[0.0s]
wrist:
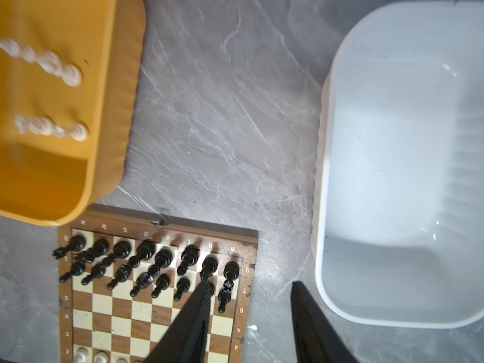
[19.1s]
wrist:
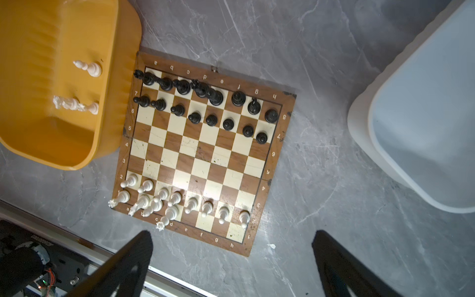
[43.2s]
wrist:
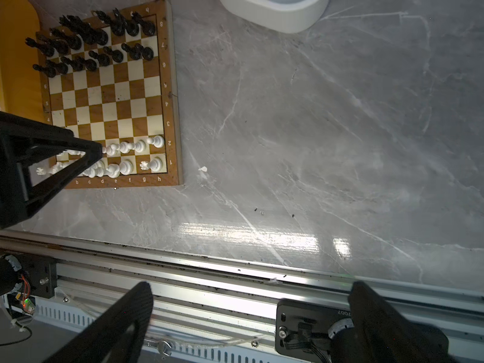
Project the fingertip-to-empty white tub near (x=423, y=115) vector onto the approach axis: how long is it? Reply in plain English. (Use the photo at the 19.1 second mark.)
Looking down the gripper's axis, the fingertips are behind the empty white tub near (x=423, y=115) by 15.3cm.

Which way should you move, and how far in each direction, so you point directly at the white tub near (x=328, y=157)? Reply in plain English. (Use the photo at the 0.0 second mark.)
To center the white tub near (x=328, y=157) on the tool axis, the gripper moves 6.4cm right and 2.7cm up.

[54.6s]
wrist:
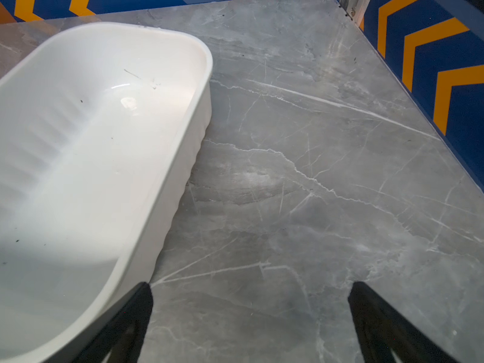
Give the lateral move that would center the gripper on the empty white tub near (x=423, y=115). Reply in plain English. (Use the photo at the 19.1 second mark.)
Laterally, the empty white tub near (x=423, y=115) lies away from the gripper tips by 26.2cm right.

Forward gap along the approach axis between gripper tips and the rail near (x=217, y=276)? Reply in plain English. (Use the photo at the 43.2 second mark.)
The remaining forward travel before the fingers are even with the rail near (x=217, y=276) is 15.5cm.

